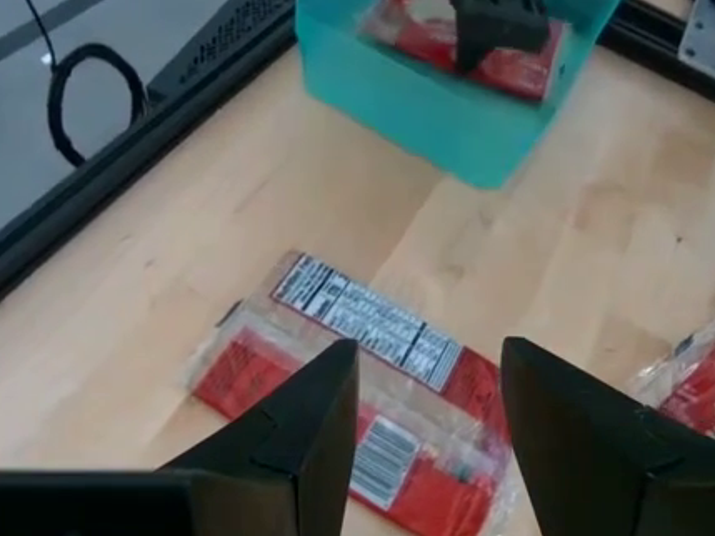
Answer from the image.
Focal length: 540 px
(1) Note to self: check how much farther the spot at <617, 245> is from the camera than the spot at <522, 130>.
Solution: Roughly 5.1 cm.
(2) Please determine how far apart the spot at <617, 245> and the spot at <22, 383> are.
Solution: Around 37.5 cm, point to point.
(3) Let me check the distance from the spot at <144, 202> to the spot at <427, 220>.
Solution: Best guess: 18.0 cm.
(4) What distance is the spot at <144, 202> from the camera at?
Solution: Around 33.7 cm.
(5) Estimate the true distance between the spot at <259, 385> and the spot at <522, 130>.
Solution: ~21.5 cm
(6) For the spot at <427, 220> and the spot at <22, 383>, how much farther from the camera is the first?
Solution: Around 9.2 cm, I think.
